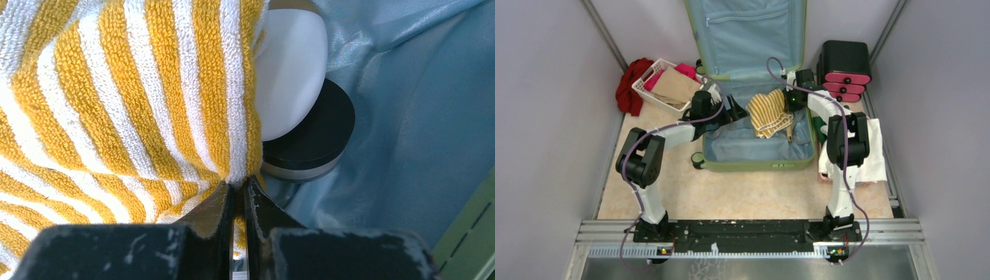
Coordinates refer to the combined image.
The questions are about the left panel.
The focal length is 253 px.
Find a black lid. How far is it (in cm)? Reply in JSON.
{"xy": [304, 122], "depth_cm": 13.4}
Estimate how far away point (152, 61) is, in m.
0.096
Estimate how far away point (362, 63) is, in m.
0.158
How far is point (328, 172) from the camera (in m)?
0.144
